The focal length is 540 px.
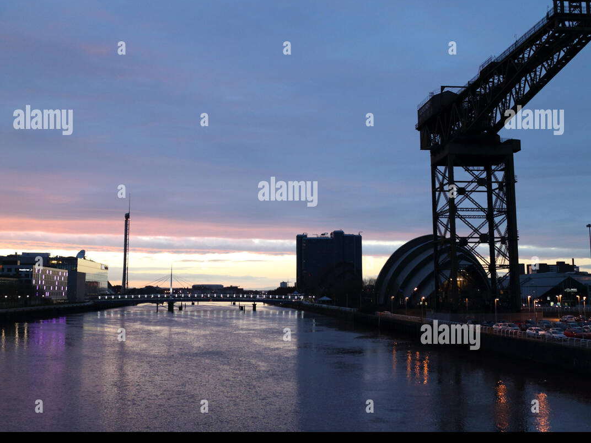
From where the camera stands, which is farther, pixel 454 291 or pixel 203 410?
pixel 454 291

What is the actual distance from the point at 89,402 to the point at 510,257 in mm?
52123

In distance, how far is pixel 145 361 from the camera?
2098 inches

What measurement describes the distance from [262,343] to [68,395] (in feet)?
129

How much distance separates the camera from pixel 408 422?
28726 millimetres

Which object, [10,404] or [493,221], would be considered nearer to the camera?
[10,404]

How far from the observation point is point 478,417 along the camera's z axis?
29.3 metres

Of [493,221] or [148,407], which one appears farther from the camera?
[493,221]

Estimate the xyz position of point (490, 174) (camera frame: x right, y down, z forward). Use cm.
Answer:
(2513, -601, 7032)

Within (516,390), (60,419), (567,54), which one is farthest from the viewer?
(567,54)

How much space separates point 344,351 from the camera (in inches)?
2484

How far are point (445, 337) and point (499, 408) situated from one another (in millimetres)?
34819

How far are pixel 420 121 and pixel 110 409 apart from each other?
192 ft

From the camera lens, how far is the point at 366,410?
31.5 meters

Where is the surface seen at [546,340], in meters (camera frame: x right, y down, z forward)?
(20.79, 9.86, 45.40)

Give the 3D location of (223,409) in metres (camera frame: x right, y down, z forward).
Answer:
(-4.24, 11.06, 32.01)

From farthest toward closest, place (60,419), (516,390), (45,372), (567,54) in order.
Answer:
(567,54) → (45,372) → (516,390) → (60,419)

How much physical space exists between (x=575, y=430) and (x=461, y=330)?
1472 inches

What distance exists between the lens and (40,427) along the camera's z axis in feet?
90.9

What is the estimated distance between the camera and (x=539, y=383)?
3798 centimetres

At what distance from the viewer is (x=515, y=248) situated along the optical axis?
219 ft

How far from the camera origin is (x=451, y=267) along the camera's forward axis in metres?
67.4
